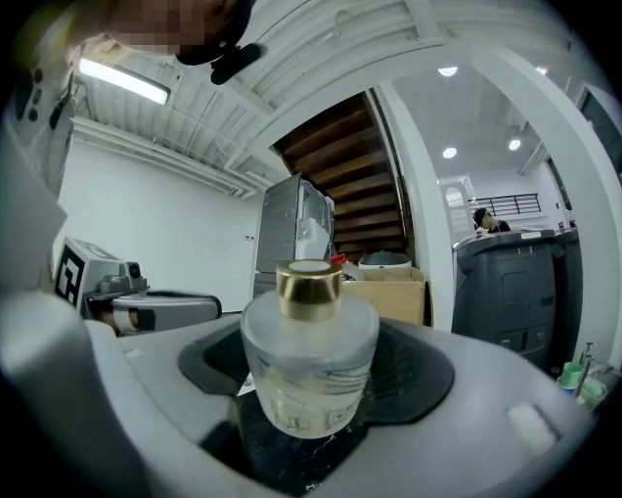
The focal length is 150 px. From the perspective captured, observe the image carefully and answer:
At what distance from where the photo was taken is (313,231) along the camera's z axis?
3.823ft

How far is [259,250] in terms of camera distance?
1.283 metres

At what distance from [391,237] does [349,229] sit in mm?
703

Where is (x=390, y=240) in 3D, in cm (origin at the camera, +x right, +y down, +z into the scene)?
(130.8, -13.9, 223.8)

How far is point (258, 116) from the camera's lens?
117.4 cm

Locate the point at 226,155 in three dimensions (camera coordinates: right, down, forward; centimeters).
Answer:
(-133.8, -146.8, 189.1)

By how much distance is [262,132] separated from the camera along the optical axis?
4.338 ft

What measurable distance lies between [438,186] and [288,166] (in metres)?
1.780

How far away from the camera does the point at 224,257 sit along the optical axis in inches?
94.08

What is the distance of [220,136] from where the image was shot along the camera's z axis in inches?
54.96

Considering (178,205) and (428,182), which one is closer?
(428,182)

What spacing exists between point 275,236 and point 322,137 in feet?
4.157

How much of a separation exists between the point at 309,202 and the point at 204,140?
77.14 inches

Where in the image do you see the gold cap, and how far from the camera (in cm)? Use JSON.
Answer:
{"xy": [309, 291], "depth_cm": 5.7}

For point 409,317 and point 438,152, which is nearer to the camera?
point 409,317

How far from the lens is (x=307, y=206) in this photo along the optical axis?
45.81 inches

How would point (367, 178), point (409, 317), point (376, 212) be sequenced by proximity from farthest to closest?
point (376, 212)
point (367, 178)
point (409, 317)

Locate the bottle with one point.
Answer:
[309,362]

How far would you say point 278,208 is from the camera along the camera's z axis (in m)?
1.220
